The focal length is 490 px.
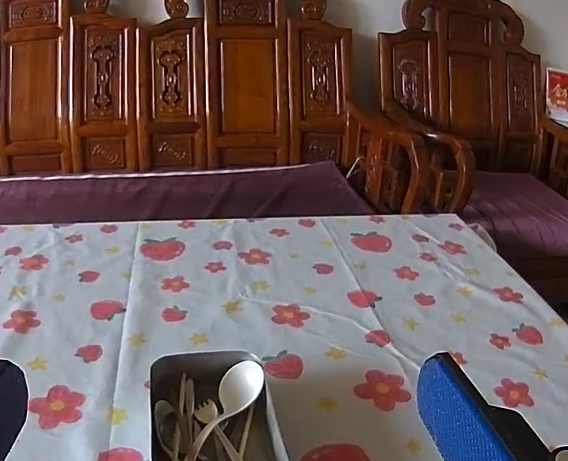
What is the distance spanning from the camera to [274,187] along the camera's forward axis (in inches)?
55.38

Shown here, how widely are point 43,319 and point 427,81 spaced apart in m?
1.454

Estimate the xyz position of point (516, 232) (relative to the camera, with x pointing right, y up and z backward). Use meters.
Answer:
(0.618, -0.006, -1.185)

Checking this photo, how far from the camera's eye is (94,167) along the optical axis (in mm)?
1481

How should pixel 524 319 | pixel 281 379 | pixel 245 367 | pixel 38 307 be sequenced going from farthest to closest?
1. pixel 524 319
2. pixel 38 307
3. pixel 281 379
4. pixel 245 367

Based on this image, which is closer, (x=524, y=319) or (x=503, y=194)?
(x=524, y=319)

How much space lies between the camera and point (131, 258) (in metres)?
0.797

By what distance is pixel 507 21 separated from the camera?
1590 millimetres

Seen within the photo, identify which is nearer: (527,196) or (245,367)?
(245,367)

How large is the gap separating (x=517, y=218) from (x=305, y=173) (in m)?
0.662

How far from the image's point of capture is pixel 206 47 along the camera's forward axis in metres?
1.456

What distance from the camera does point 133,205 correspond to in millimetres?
1250

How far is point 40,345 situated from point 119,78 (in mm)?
1088

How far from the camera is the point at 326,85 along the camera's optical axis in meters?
1.554

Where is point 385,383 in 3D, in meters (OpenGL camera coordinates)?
(0.128, -0.188, -0.574)

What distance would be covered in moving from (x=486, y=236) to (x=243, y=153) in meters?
0.802

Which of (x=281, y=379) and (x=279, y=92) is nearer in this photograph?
(x=281, y=379)

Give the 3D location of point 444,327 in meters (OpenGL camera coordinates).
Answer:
(0.237, -0.142, -0.680)

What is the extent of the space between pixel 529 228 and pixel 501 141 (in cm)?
59.7

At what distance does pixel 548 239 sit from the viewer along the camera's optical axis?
1.184m

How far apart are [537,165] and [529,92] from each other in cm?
28.4

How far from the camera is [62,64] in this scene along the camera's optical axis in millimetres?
1384

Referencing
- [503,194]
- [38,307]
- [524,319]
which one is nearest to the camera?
[38,307]
